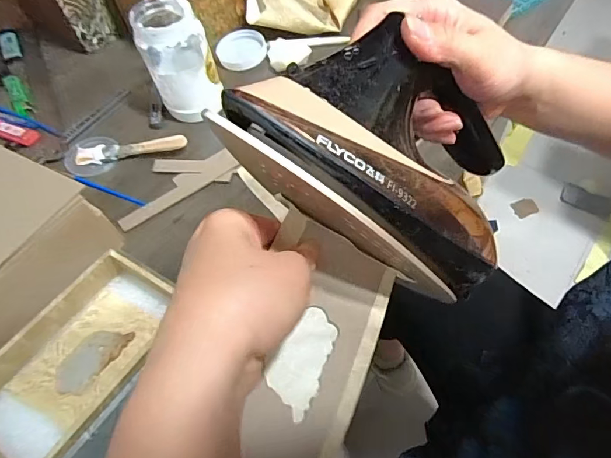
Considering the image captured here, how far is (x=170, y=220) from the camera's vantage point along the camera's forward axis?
504mm

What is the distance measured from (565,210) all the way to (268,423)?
4.411ft

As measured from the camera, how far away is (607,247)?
3.851 feet

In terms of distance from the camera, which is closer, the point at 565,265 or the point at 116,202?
the point at 116,202

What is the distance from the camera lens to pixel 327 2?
69.9 cm

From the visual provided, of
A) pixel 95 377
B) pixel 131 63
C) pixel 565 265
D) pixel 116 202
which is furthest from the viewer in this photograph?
pixel 565 265

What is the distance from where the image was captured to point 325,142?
207 millimetres

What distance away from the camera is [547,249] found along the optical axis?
1.22 metres

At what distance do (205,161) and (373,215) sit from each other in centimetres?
36.5

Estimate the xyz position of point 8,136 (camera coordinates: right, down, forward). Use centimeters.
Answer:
(-36.6, -11.1, 59.4)

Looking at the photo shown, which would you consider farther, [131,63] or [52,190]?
[131,63]

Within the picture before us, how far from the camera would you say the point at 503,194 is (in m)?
1.34

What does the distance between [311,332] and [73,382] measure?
8.74 inches

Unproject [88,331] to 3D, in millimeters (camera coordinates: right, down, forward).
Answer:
(-182, 90, 385)

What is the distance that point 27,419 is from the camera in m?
0.35

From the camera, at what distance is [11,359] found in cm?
36.2

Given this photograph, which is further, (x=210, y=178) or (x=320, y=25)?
(x=320, y=25)

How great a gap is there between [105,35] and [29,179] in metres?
0.34

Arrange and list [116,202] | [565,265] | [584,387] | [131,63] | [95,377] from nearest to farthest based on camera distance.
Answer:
[584,387] < [95,377] < [116,202] < [131,63] < [565,265]

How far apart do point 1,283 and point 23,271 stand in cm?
1.8

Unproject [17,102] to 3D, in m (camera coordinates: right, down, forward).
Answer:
(-0.371, -0.161, 0.625)

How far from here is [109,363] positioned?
36.5 cm

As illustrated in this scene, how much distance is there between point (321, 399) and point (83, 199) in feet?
1.02
